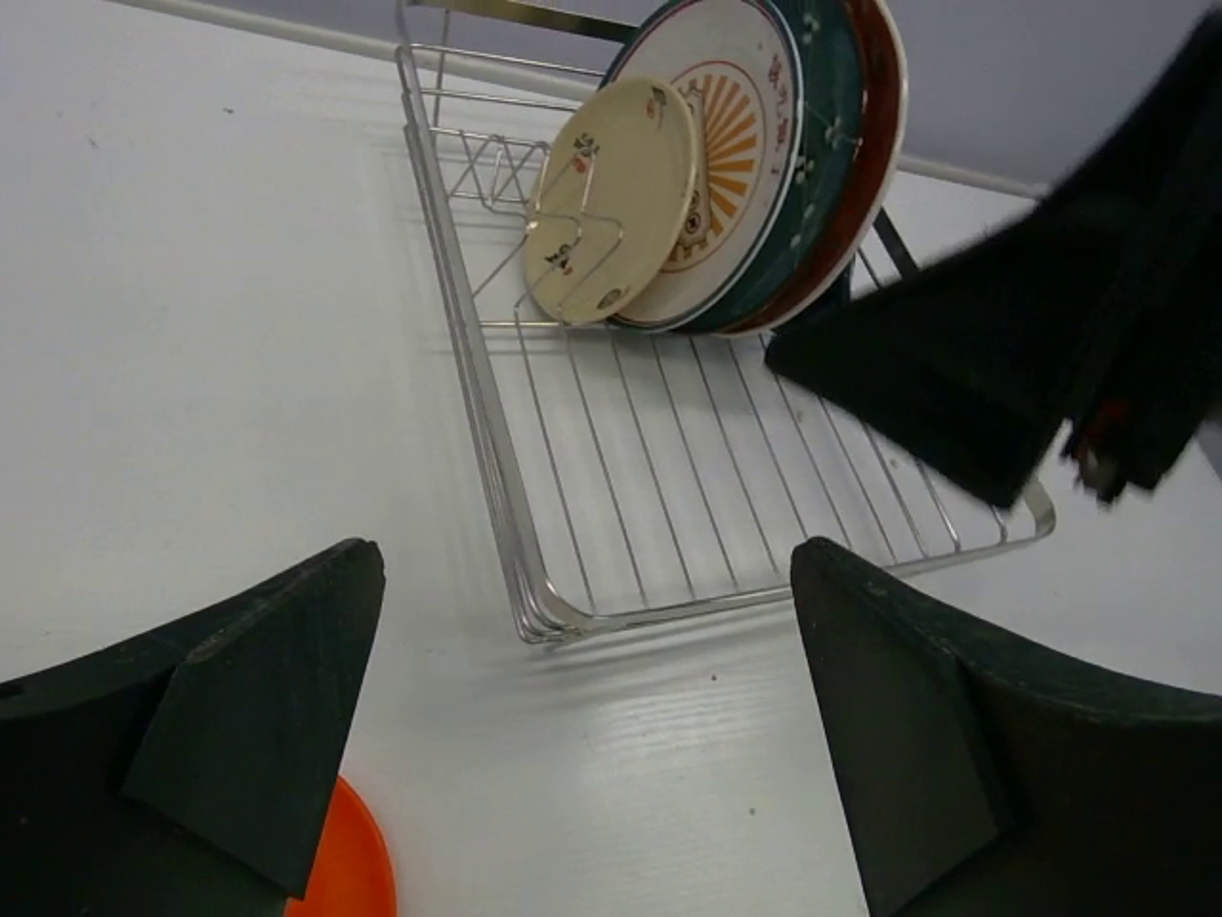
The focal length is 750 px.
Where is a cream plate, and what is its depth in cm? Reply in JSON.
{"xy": [613, 191], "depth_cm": 45.1}
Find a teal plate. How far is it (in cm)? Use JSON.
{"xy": [829, 86], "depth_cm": 37.5}
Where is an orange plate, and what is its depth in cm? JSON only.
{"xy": [354, 877], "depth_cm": 29.8}
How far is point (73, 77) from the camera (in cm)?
45.1
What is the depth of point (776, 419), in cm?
52.0
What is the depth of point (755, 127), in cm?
39.6
